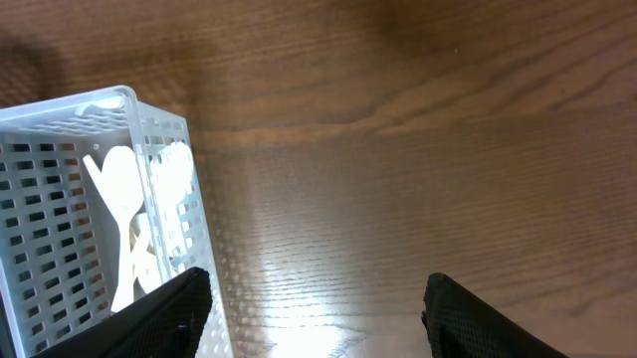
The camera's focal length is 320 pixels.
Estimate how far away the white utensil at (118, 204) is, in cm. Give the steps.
Real span ≈ 11.7 cm
Endpoints: (108, 152), (133, 283)
Apparent span = √((133 − 108)² + (283 − 152)²) = 133 px
Depth = focal length × real span / apparent span = 320 × 11.7 / 133 = 28.2 cm
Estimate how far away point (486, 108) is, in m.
0.267
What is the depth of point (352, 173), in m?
0.280
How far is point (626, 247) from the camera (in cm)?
26.8
